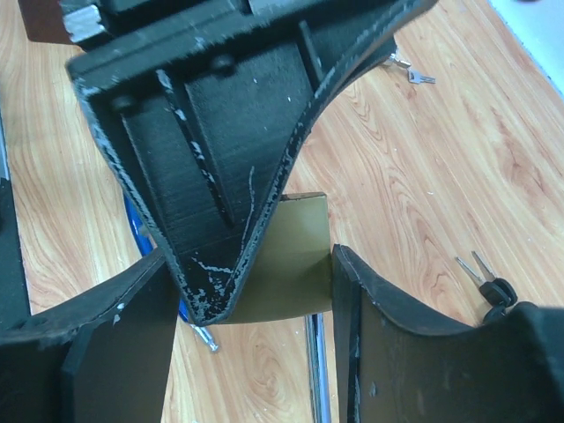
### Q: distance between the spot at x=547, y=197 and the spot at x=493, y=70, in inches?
~8.1 in.

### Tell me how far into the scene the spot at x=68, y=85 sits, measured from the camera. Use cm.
~38.2 cm.

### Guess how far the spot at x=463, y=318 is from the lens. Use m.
~0.380 m.

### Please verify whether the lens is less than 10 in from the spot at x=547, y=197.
No.

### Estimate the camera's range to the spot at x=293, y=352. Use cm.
~32.9 cm.

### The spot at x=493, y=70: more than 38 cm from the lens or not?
Yes.

